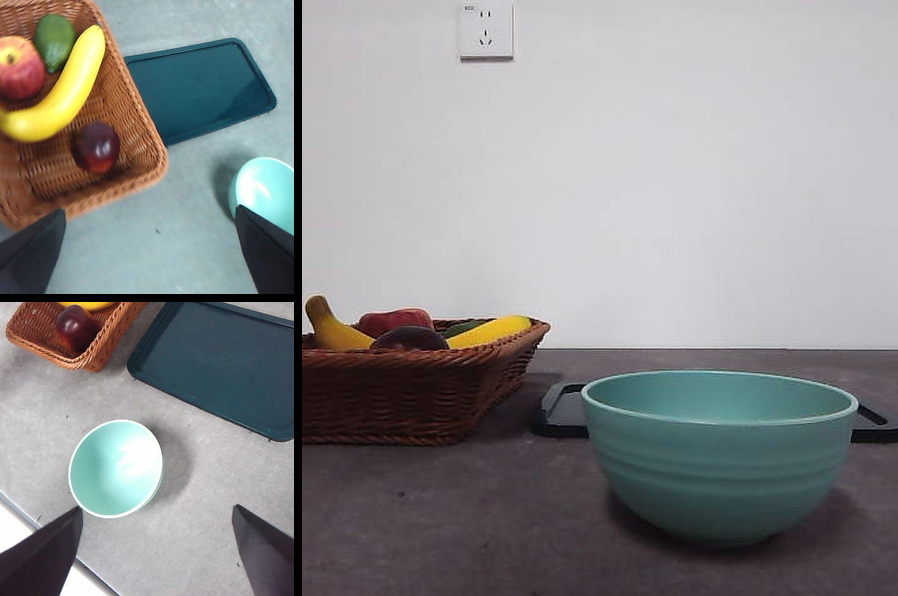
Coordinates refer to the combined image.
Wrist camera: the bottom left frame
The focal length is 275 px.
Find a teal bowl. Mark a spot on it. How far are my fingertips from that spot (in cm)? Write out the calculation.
Where the fingertips would meet: pixel (159, 514), depth: about 12.3 cm
Teal bowl: pixel (116, 468), depth: about 38.7 cm
Forward = object depth - fingertip depth = 38.7 - 12.3 = 26.4 cm
Right of the fingertips: about -5.8 cm
Down from the fingertips: about -0.1 cm
Total distance = sqrt(forward^2 + right^2 + down^2) = sqrt(26.4^2 + (-5.8)^2 + (-0.1)^2) = 27.0 cm
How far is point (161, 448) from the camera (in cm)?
37.8
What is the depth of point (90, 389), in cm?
44.4
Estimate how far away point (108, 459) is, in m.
0.390
